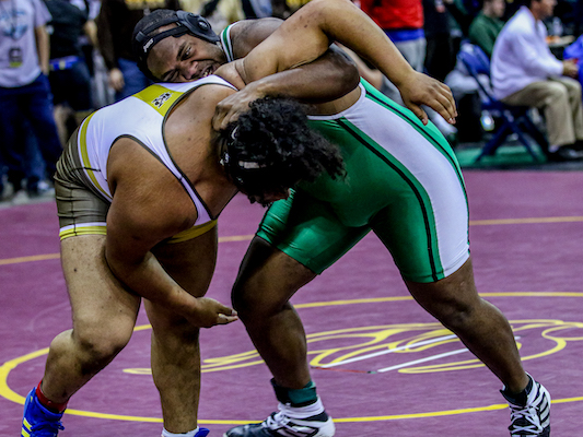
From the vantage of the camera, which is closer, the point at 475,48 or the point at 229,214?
the point at 229,214

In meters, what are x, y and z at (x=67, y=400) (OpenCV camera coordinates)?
(-0.64, 0.52, 5.07)

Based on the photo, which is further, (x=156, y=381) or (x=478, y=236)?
(x=478, y=236)

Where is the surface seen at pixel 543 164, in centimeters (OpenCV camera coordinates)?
(248, -53, 1745)

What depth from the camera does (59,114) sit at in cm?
1923

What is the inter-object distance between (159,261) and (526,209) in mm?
8099

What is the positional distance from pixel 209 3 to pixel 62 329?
9524 millimetres

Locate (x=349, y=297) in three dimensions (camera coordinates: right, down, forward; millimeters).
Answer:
(295, 403, 9004)

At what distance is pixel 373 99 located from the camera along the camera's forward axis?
5221 mm

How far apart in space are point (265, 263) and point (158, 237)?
958 millimetres

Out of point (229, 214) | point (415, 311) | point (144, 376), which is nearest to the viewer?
point (144, 376)

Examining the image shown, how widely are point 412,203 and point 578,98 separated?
12.3 meters

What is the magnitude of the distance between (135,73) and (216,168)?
11.0 metres

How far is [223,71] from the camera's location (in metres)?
4.94

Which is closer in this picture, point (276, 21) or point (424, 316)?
point (276, 21)

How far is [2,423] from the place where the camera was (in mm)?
6094

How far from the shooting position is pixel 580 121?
57.1ft

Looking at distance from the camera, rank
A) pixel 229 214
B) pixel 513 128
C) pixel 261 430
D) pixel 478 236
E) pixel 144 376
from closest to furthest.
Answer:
pixel 261 430 < pixel 144 376 < pixel 478 236 < pixel 229 214 < pixel 513 128

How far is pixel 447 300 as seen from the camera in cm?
530

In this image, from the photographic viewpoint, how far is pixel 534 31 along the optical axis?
1695cm

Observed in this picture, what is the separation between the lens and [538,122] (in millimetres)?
22454

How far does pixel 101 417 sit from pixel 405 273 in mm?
1366

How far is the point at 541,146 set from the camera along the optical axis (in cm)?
1820
